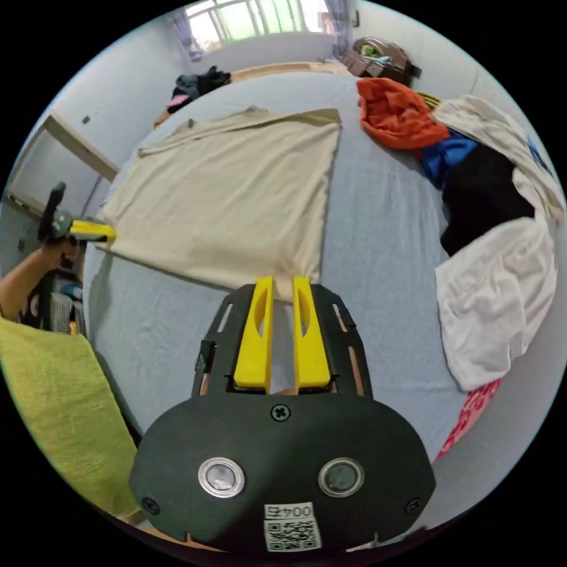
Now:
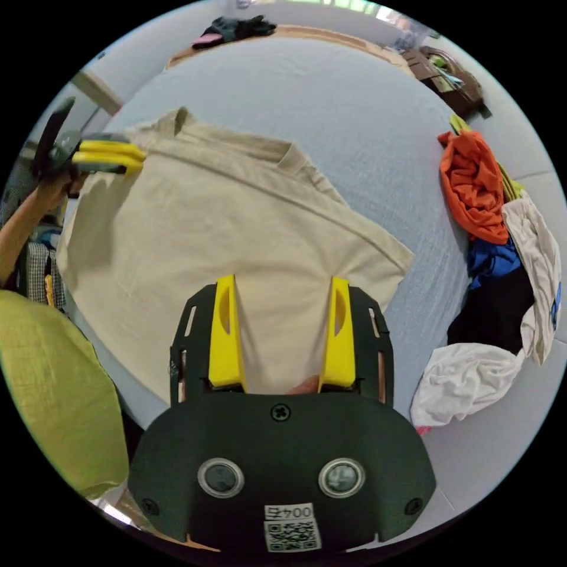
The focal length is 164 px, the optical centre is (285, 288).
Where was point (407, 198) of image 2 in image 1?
[326, 149]
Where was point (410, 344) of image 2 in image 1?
[391, 263]
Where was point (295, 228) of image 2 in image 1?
[232, 196]
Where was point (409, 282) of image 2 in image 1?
[352, 202]
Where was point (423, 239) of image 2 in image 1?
[354, 168]
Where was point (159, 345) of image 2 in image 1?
[145, 320]
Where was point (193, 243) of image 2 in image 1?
[170, 231]
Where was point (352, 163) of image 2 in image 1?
[271, 146]
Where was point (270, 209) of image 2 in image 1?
[215, 192]
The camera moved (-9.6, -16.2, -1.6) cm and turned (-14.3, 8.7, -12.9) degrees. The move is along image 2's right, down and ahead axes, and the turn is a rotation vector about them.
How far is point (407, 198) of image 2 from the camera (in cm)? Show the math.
In image 1: (326, 149)
Lens distortion: too large to triangulate
Estimated depth: about 21.5 cm
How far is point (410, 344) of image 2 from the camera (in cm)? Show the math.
In image 1: (391, 263)
Lens distortion: too large to triangulate
Estimated depth: about 24.1 cm
